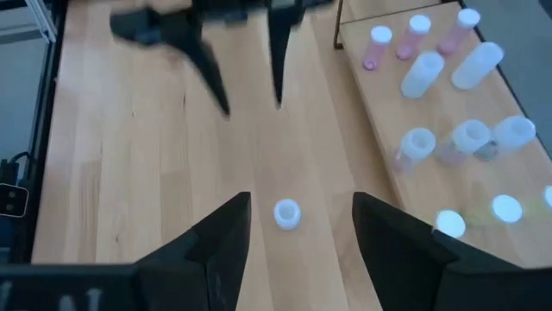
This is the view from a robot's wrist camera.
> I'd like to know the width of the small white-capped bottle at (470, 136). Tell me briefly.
I'd say 32 millimetres.
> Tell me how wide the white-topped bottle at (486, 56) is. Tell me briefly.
My estimate is 32 millimetres.
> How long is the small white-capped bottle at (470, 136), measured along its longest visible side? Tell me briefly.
around 65 millimetres
